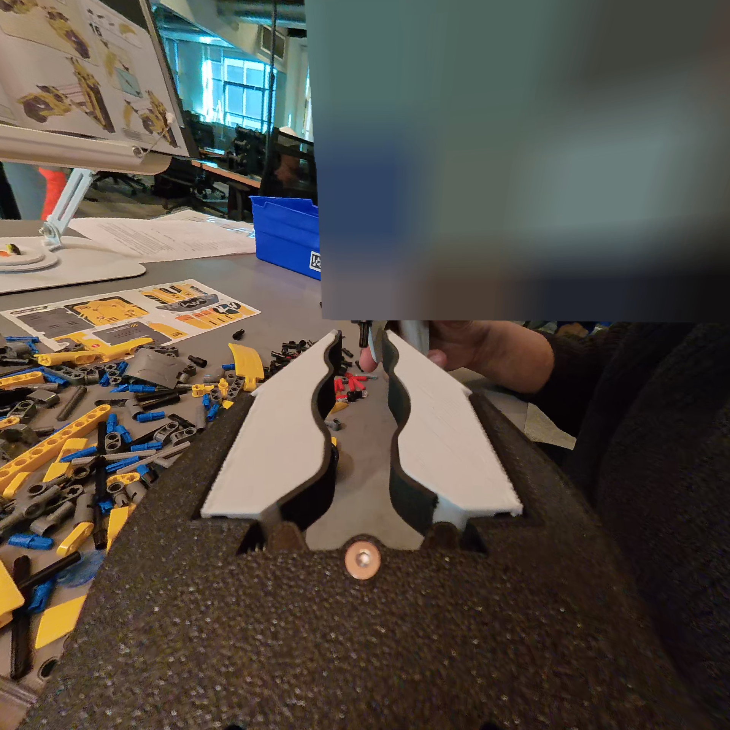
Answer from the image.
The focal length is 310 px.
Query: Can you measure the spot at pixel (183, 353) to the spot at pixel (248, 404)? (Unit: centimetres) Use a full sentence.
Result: The estimated distance from the spot at pixel (248, 404) to the spot at pixel (183, 353) is 24.3 centimetres.
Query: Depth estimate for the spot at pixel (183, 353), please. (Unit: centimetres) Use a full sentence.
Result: Seen from the camera, the spot at pixel (183, 353) lies at a depth of 29.0 centimetres.
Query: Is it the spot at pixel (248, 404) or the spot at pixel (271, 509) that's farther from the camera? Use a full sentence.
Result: Looking at the spot at pixel (248, 404) and the spot at pixel (271, 509), the one further back is the spot at pixel (248, 404).
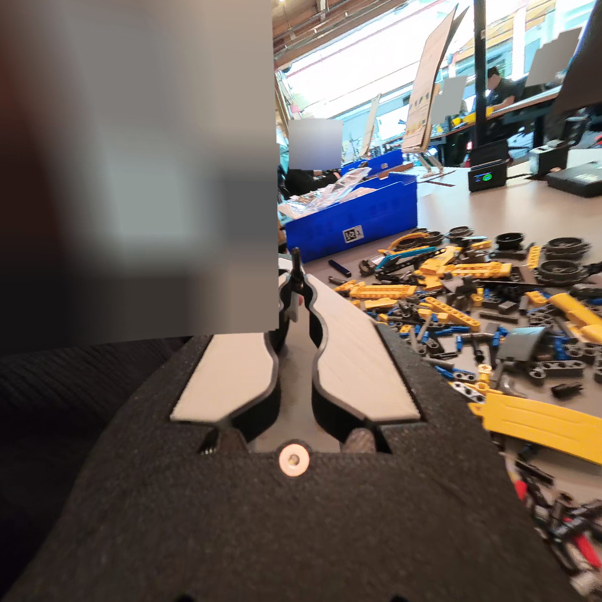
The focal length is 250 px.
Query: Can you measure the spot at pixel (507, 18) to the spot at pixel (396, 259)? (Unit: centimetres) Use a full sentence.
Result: The estimated distance from the spot at pixel (396, 259) to the spot at pixel (507, 18) is 727.5 centimetres.
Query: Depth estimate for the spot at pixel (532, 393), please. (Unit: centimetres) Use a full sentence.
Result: Seen from the camera, the spot at pixel (532, 393) lies at a depth of 17.6 centimetres.
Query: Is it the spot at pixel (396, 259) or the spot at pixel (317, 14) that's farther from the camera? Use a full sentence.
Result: Looking at the spot at pixel (396, 259) and the spot at pixel (317, 14), the one further back is the spot at pixel (317, 14).
